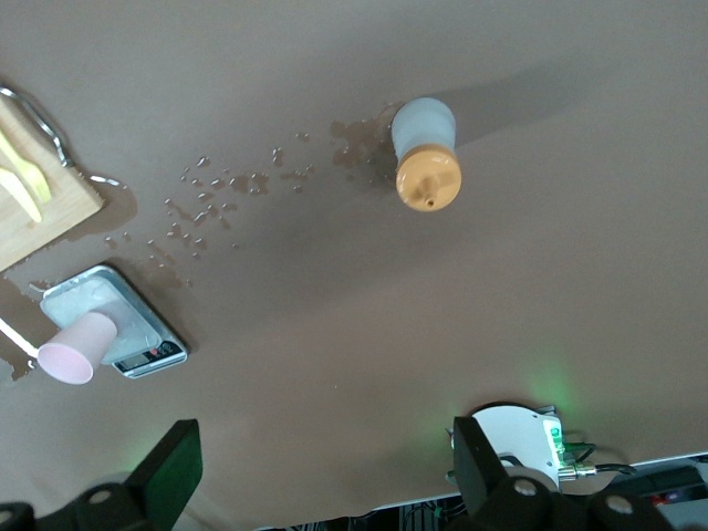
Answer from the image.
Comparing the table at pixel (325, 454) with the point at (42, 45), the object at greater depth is the table at pixel (325, 454).
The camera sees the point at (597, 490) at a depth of 32.2 in.
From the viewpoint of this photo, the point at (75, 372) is 23.1 in away.
